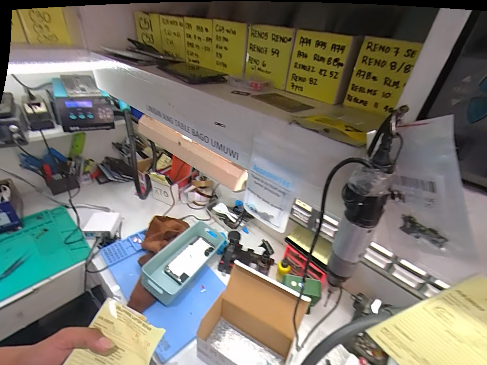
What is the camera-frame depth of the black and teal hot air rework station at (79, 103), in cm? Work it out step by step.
Edge pixels: (53, 103), (110, 103)
Physical size parallel to the image plane ~ 17.5 cm
Apparent size = 110 - 53 = 57 px
Focal length ~ 240 px
Distance = focal length * physical size / apparent size = 240 * 17.5 / 57 = 73.7 cm
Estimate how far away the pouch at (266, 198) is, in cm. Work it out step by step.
Edge pixels: (254, 154), (283, 232)
Physical size parallel to the image plane ~ 12.0 cm
Apparent size = sqrt((283 - 254)**2 + (232 - 154)**2) = 83 px
Distance = focal length * physical size / apparent size = 240 * 12.0 / 83 = 34.7 cm
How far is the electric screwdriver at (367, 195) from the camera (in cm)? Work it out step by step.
Edge pixels: (406, 104), (327, 281)
Physical size parallel to the image plane ~ 19.7 cm
Apparent size = sqrt((406 - 327)**2 + (281 - 104)**2) = 194 px
Distance = focal length * physical size / apparent size = 240 * 19.7 / 194 = 24.4 cm
